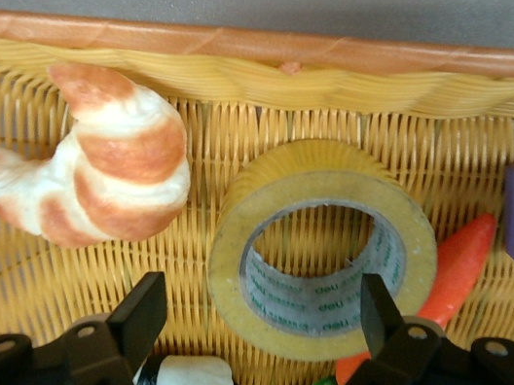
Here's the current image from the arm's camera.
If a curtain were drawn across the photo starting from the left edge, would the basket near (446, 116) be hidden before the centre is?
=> No.
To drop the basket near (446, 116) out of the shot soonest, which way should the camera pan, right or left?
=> Left.
